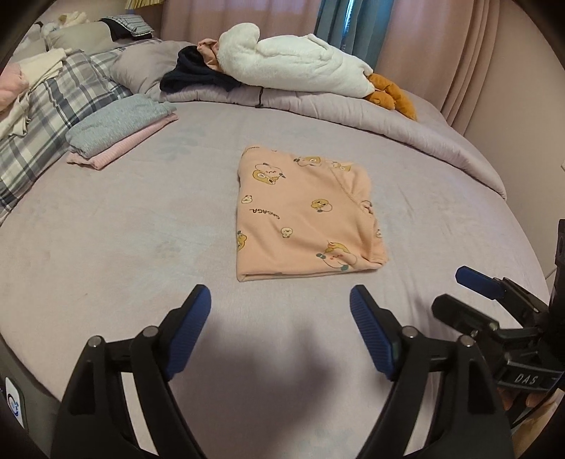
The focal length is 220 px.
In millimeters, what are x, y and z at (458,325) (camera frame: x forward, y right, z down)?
(98, 114, 59)

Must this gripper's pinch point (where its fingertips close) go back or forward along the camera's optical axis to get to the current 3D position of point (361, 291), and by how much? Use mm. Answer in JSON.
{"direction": "back", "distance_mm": 25}

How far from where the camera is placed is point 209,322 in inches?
7.23

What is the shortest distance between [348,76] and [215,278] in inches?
26.83

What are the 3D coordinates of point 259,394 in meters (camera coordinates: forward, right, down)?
(0.147, -0.020, 0.136)

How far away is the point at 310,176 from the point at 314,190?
0.029m

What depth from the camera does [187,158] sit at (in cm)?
35.0

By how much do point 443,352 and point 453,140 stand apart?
0.835m

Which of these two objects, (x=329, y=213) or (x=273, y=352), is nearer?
(x=273, y=352)

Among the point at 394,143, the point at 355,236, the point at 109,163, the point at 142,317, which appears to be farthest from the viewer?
the point at 394,143

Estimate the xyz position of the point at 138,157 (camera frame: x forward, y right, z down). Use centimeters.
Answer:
(33.9, -28.3, -15.0)

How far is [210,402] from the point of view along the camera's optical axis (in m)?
0.135

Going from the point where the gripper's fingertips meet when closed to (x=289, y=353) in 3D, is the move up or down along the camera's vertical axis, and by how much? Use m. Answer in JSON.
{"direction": "down", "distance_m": 0.073}

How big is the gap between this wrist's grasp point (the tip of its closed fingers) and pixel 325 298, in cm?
10.5

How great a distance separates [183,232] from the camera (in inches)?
9.67

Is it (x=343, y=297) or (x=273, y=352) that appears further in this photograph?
(x=343, y=297)

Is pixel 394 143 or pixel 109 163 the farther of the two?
pixel 394 143

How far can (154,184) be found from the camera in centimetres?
29.3

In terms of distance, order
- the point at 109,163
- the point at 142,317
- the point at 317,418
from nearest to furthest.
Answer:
the point at 317,418 → the point at 142,317 → the point at 109,163

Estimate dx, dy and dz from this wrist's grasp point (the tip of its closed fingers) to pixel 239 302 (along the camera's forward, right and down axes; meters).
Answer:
(0.072, -0.042, 0.032)

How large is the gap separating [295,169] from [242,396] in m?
0.297

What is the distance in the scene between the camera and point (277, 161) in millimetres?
326

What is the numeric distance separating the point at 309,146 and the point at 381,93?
498 millimetres

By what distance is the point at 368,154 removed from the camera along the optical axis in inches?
18.34

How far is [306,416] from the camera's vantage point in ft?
0.450

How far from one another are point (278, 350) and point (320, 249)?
0.386ft

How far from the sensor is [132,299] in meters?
0.179
